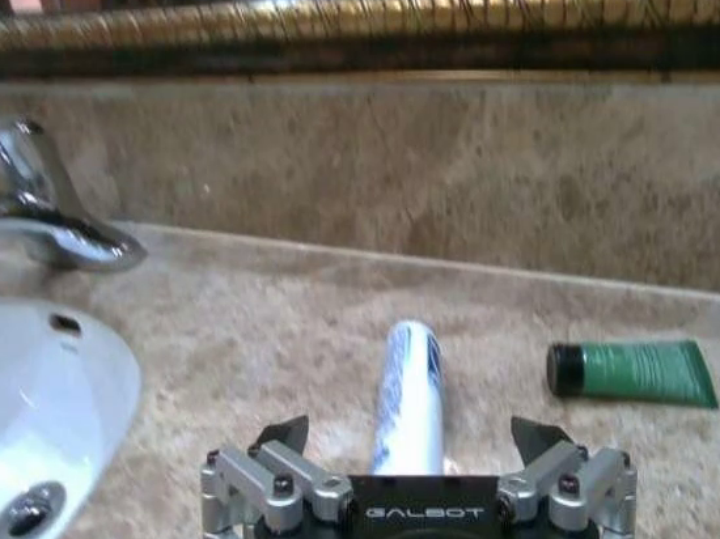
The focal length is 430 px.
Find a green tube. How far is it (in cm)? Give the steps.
Position in the image: (634, 369)
Edge pixels: (547, 362), (710, 375)
Size in the image = sqrt((710 - 547)**2 + (375 - 362)**2) = 164 px
Real size ~ 10.3 cm
Distance from the camera = focal length * real size / size in the image = 430 * 10.3 / 164 = 27.0 cm
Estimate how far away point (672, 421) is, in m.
0.257
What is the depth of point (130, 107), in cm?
45.9
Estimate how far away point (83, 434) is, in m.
0.466
